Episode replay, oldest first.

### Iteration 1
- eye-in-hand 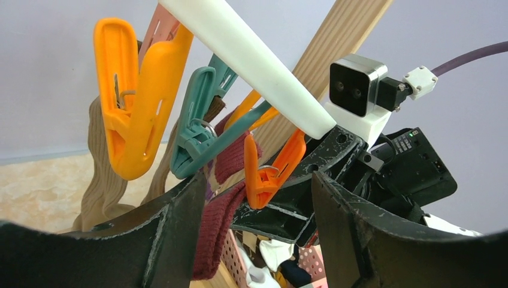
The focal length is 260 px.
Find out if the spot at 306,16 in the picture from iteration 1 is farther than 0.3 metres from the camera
Yes.

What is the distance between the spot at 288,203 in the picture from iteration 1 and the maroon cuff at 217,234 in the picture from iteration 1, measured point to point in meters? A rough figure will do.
0.08 metres.


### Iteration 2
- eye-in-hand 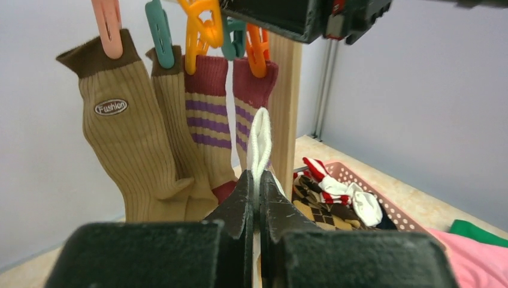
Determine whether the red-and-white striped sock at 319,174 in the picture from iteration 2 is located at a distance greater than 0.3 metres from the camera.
Yes.

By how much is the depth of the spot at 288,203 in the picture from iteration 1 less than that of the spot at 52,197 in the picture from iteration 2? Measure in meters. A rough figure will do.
0.26 metres.

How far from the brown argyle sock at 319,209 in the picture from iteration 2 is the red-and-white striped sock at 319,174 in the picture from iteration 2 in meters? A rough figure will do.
0.09 metres.

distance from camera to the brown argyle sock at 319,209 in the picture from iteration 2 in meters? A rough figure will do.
0.48 metres.

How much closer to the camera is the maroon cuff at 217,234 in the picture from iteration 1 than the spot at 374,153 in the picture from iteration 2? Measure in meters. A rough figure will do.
0.69 metres.

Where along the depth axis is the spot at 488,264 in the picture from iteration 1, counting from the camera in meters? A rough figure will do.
0.04 metres.

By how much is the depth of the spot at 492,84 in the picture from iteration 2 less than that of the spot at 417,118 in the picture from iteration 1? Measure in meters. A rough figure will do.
0.13 metres.

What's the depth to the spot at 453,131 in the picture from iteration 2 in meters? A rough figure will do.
0.65 metres.

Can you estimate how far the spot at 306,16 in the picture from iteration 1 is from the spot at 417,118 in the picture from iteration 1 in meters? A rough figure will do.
0.41 metres.

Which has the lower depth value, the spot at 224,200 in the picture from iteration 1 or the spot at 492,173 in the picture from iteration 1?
The spot at 224,200 in the picture from iteration 1.

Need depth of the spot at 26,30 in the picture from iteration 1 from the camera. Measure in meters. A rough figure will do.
0.36 metres.

